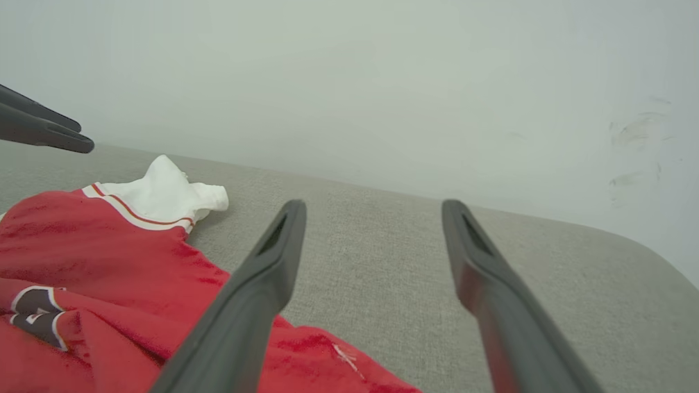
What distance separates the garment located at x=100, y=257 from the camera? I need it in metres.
0.284
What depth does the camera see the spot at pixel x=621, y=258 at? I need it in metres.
0.388
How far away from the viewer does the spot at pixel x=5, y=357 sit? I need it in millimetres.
195
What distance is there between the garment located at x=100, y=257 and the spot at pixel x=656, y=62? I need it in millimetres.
772
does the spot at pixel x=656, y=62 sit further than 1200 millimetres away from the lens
No
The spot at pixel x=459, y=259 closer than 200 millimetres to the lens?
Yes
